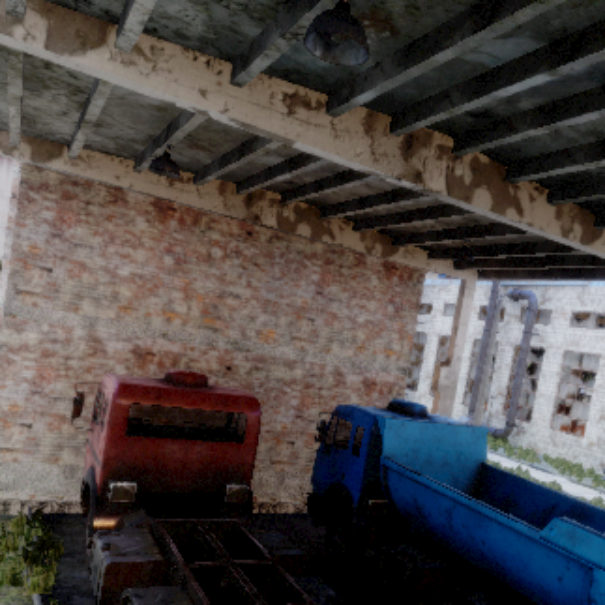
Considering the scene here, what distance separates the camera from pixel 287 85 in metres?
8.23

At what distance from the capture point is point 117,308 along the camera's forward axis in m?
15.0

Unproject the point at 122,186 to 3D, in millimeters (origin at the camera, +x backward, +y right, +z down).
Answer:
(-14305, -3748, -2358)

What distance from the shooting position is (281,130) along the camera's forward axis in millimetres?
8212

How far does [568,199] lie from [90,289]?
10.5m

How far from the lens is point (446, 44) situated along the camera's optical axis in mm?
5994

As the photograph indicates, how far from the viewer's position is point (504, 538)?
844cm

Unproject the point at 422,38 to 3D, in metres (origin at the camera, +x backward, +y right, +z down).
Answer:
(-6.44, 1.27, -2.62)

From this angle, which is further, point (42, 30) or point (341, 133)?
point (341, 133)

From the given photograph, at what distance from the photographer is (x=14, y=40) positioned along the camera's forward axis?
23.4ft

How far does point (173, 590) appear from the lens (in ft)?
26.1

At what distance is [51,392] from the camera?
14.5 meters

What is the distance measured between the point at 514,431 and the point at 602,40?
36880 millimetres

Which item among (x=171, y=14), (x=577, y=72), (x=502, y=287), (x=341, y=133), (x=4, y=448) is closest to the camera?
(x=577, y=72)

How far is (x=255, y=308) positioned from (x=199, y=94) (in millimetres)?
8886

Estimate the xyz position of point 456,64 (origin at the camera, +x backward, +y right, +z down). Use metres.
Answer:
(-6.96, 1.76, -2.59)

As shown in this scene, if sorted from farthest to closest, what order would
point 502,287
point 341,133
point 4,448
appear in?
point 502,287 > point 4,448 > point 341,133

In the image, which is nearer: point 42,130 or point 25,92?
point 25,92

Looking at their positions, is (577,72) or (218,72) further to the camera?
(218,72)

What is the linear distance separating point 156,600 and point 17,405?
7.98 meters

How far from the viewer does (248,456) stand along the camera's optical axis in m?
12.2

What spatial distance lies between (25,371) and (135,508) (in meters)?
4.76

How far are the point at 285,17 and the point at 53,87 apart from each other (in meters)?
5.21
